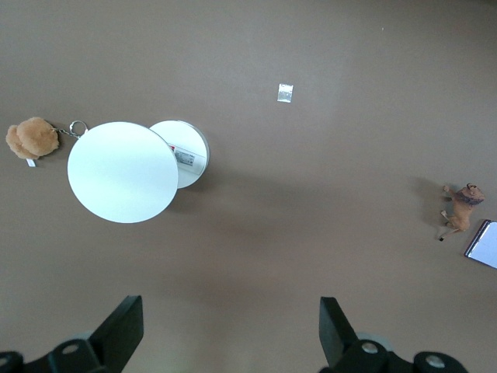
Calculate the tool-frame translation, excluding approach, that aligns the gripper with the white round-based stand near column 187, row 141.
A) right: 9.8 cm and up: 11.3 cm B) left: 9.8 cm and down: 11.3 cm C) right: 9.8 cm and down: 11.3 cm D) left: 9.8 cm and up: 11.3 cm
D
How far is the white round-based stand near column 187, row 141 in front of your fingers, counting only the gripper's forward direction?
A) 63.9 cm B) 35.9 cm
B
